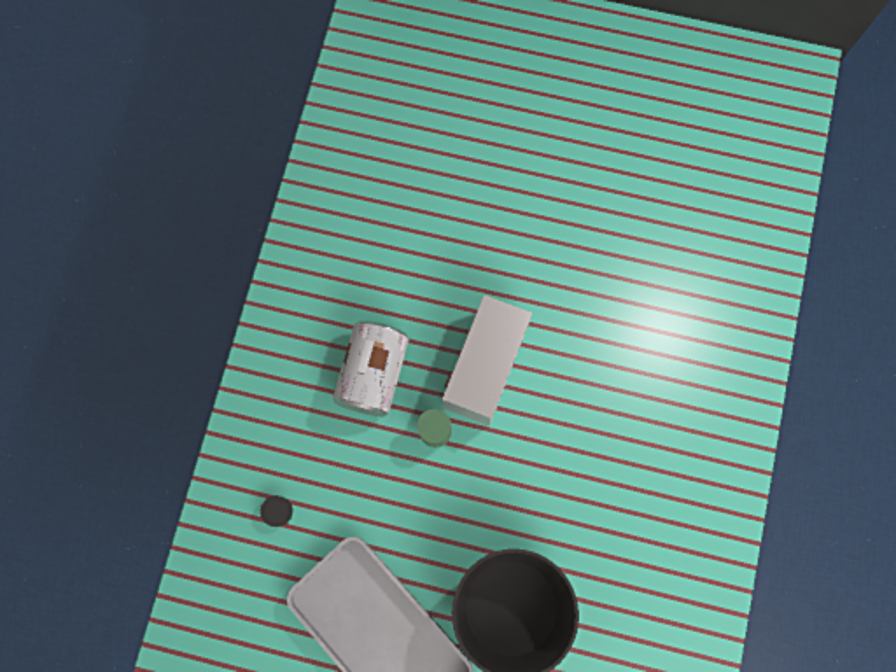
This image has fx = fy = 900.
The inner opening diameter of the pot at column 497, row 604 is 13.9 centimetres.
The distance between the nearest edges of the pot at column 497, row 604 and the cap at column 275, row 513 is 23.4 centimetres.
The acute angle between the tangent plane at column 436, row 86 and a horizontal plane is 0 deg.
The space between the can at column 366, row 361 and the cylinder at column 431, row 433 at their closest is 4.1 centimetres.
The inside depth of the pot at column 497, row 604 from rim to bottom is 8.9 centimetres.
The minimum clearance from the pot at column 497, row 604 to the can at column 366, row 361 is 21.6 centimetres.
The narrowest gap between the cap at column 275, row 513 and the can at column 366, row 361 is 13.6 centimetres.
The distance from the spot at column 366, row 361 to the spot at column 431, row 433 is 12.1 centimetres.
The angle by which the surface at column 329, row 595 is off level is 0 deg.
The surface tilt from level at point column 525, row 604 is 0 deg.
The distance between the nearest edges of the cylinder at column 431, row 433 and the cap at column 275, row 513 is 18.7 centimetres.
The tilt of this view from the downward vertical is 13 deg.
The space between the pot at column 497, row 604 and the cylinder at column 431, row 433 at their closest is 14.9 centimetres.
